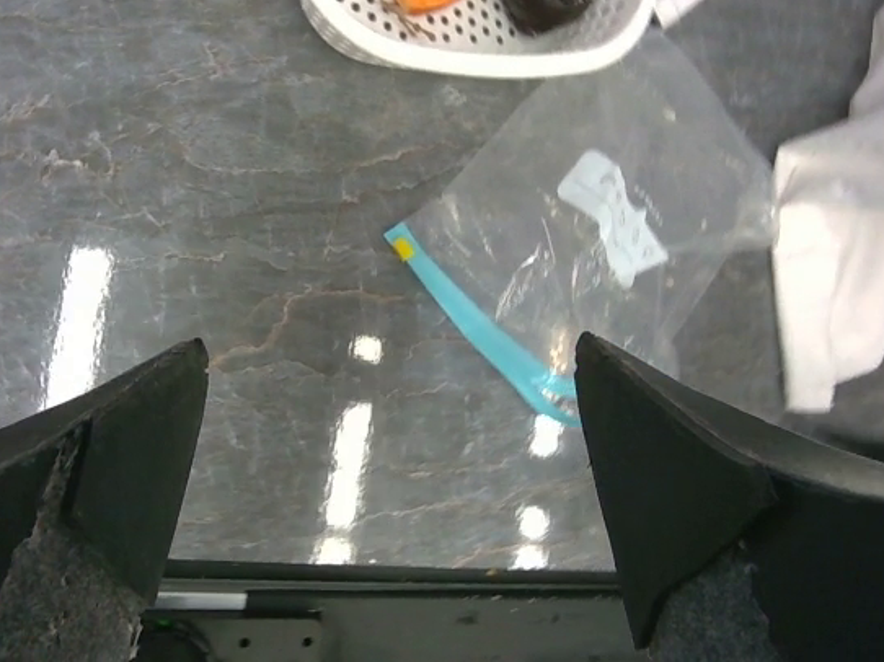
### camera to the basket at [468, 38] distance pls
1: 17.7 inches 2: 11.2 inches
1

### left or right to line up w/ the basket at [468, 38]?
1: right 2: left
1

